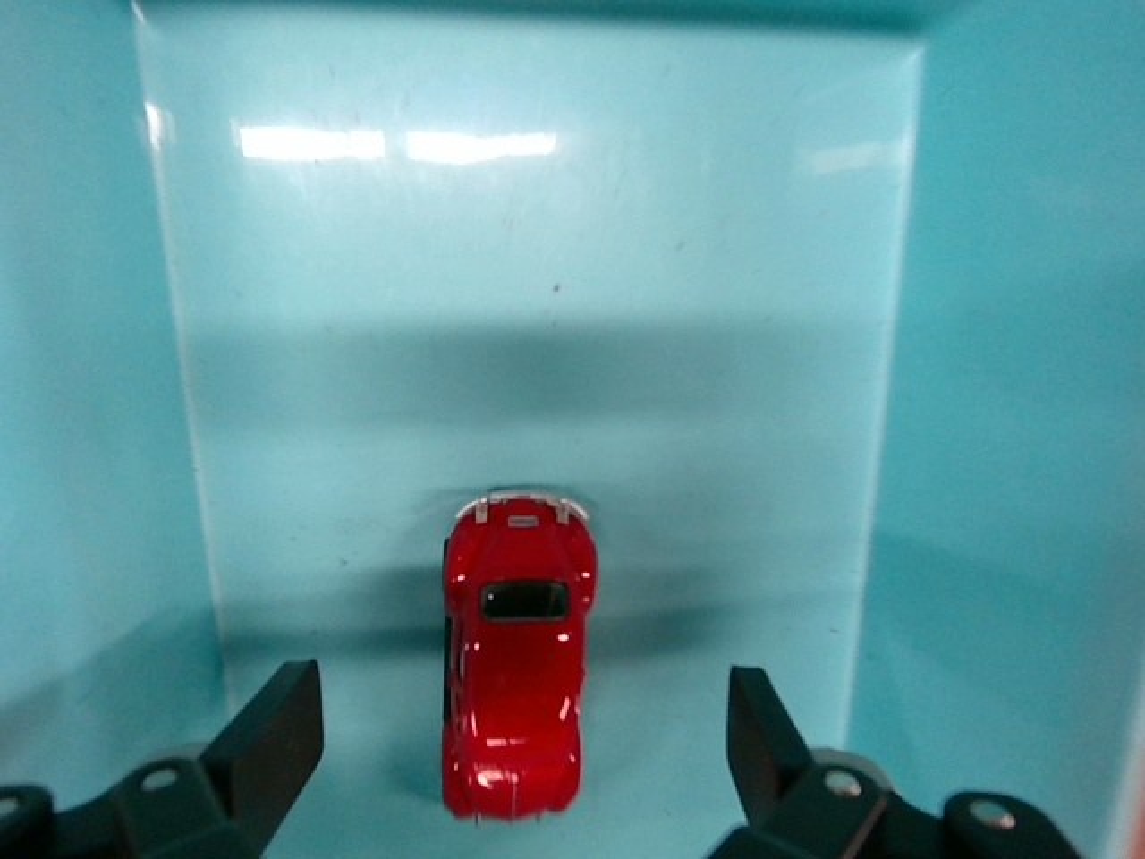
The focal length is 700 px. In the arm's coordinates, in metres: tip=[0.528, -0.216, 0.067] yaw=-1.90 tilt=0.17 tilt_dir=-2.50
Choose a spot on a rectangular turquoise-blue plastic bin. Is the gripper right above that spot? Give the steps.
Rectangular turquoise-blue plastic bin: pixel (773, 278)
Spot straight below the gripper: (522, 631)
Gap right in the image: about 0.083 m
Gap up in the image: about 0.093 m
Image right, in the arm's axes = (cos(yaw), sin(yaw)) = (cos(-1.90), sin(-1.90)) = (-0.323, -0.946)
Image up, in the arm's axes = (-sin(yaw), cos(yaw)) = (0.946, -0.323)
Move = gap right * image right + gap up * image up = 0.083 * (-0.323, -0.946) + 0.093 * (0.946, -0.323) = (0.061, -0.109) m
Target = tip + move = (0.528, -0.216) + (0.061, -0.109) = (0.589, -0.325) m
Length of the move = sqrt(0.061^2 + (-0.109)^2) = 0.125 m
Lined up (within 0.02 m)? 0.125 >= 0.02, so no
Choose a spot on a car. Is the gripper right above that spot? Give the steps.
Car: pixel (519, 571)
Spot straight below the gripper: (522, 631)
Gap right in the image: about 0.000 m
Gap up in the image: about 0.016 m
Image right, in the arm's axes = (cos(yaw), sin(yaw)) = (cos(-1.90), sin(-1.90)) = (-0.323, -0.946)
Image up, in the arm's axes = (-sin(yaw), cos(yaw)) = (0.946, -0.323)
Move = gap right * image right + gap up * image up = 0.000 * (-0.323, -0.946) + 0.016 * (0.946, -0.323) = (0.015, -0.005) m
Target = tip + move = (0.528, -0.216) + (0.015, -0.005) = (0.543, -0.221) m
Length of the move = sqrt(0.015^2 + (-0.005)^2) = 0.016 m
Lined up (within 0.02 m)? 0.016 < 0.02, so yes
